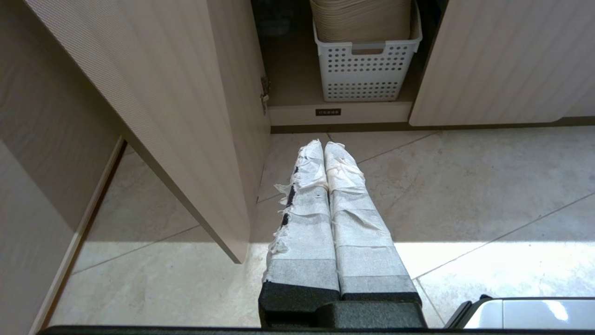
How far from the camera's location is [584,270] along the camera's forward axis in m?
0.667

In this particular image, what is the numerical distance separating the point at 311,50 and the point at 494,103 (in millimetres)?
588

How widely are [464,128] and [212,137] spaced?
77.9 cm

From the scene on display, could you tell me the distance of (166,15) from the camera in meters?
0.333

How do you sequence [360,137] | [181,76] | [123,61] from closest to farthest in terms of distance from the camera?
[123,61] < [181,76] < [360,137]

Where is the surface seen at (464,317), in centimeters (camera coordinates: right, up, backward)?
(23.4, -20.5, -41.6)

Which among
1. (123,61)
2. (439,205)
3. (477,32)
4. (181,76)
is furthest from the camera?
(439,205)

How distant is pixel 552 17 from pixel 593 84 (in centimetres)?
27.2

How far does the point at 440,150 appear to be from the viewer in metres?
0.875

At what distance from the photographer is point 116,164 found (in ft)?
3.063

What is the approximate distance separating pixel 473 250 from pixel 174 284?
722 mm

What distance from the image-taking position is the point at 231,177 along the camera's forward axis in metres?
0.569

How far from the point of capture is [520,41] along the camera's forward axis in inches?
24.82

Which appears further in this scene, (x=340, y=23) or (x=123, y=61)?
(x=340, y=23)

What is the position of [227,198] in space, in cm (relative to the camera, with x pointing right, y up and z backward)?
(-12.8, -5.1, -55.7)

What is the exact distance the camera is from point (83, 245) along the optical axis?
2.615 ft

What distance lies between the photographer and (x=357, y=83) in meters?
0.843

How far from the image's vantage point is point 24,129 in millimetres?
652

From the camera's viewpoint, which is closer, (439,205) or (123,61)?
(123,61)

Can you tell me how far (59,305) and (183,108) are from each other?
0.675 m

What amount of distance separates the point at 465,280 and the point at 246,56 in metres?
0.694

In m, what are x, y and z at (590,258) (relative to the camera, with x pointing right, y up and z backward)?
(0.667, -0.201, -0.678)

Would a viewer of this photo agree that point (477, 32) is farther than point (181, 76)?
Yes
